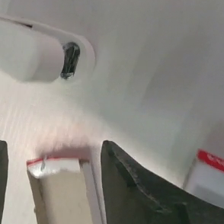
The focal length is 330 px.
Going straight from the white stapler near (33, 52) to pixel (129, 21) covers 0.053 m.
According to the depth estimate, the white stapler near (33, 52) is 0.135 m from the camera.
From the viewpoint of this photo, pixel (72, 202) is 0.187 m away.
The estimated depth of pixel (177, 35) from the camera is 0.156 m.
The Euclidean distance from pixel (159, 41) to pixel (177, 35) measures 0.009 m.
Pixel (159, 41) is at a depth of 0.159 m.
